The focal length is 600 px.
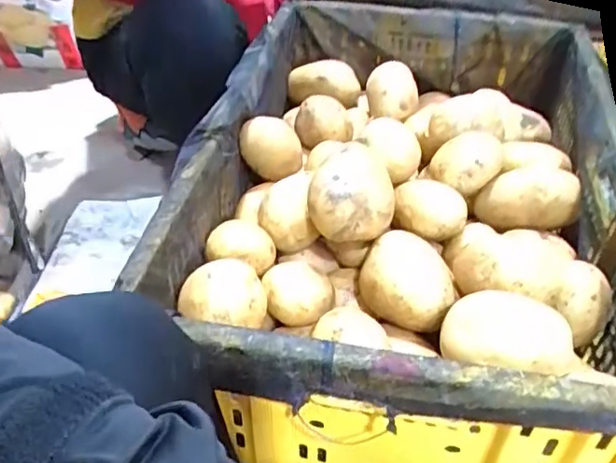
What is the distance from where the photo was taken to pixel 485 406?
0.354 metres

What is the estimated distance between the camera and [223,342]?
0.380 metres

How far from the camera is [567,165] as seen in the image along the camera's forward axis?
63.5cm

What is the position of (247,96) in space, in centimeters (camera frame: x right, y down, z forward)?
(-6.1, -13.8, 60.7)

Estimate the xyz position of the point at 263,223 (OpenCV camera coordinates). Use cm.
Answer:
(-4.2, -0.7, 56.2)

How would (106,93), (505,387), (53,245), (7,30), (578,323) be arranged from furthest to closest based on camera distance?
(7,30)
(106,93)
(53,245)
(578,323)
(505,387)

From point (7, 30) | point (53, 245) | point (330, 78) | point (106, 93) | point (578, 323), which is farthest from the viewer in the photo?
point (7, 30)

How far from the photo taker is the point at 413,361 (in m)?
0.363

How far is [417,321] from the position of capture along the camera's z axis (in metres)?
0.496

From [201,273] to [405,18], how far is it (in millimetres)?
497

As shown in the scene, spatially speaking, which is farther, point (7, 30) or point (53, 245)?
point (7, 30)

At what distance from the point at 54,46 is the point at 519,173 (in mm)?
1222

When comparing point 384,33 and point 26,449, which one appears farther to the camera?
point 384,33

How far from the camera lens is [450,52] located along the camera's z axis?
80.9 centimetres

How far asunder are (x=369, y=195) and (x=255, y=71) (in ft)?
0.715

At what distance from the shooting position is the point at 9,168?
0.947 meters

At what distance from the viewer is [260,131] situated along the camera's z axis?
23.71 inches

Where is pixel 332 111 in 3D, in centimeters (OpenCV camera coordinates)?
(2.8, -13.4, 66.7)

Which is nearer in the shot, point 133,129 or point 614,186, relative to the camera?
point 614,186

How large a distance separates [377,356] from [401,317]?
14.1 cm

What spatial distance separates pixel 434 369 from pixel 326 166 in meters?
0.231

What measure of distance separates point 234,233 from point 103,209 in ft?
2.196

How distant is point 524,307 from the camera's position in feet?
1.397
